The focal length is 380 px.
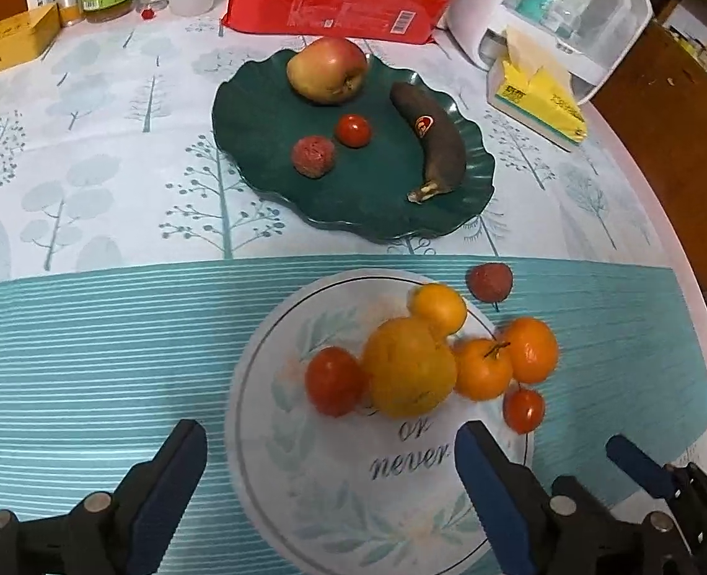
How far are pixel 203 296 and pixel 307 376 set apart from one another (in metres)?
0.082

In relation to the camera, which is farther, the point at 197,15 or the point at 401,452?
the point at 197,15

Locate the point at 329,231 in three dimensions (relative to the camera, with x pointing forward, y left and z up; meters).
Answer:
(0.265, 0.017, 0.040)

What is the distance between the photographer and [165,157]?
259mm

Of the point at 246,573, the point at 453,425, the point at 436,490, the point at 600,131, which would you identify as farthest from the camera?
the point at 600,131

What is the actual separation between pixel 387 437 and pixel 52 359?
208 mm

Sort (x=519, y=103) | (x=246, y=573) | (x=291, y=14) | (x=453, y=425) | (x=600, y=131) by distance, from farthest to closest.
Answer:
1. (x=600, y=131)
2. (x=519, y=103)
3. (x=291, y=14)
4. (x=453, y=425)
5. (x=246, y=573)

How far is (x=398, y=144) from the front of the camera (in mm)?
325

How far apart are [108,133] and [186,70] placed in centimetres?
11.6

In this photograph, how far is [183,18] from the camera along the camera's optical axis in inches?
14.79

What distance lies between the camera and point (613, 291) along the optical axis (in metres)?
0.341

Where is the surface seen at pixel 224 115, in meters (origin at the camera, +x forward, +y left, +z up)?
(0.265, 0.097, 0.136)

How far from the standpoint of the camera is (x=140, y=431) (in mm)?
172

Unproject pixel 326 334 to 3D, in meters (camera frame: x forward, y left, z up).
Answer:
(0.229, 0.016, -0.028)

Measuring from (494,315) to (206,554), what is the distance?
248mm

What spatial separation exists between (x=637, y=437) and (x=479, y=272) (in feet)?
0.771

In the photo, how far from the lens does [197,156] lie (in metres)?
0.267

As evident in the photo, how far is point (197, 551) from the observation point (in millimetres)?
151

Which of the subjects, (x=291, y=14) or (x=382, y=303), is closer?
(x=382, y=303)

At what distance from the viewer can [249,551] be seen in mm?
159

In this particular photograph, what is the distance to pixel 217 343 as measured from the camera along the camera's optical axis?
207 mm

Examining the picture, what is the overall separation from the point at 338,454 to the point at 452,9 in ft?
2.082

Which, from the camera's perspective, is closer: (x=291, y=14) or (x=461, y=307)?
(x=461, y=307)
